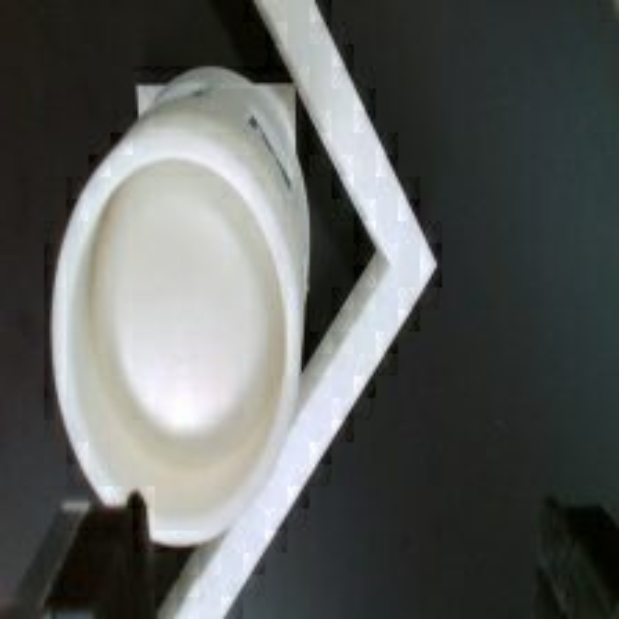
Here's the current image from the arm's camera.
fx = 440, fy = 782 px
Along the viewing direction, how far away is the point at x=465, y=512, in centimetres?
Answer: 30.7
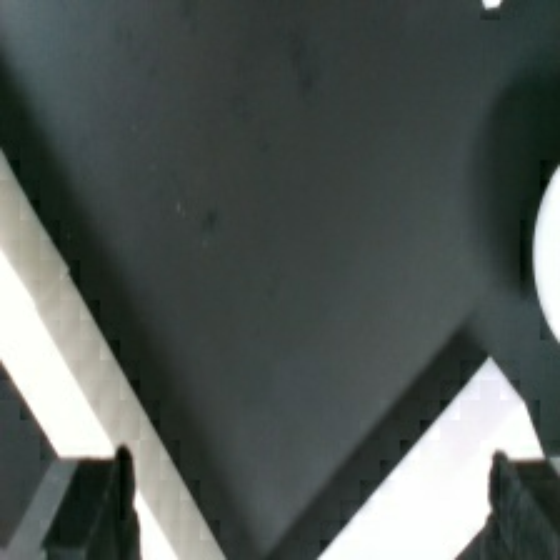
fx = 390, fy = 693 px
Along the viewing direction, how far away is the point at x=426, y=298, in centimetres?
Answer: 20.1
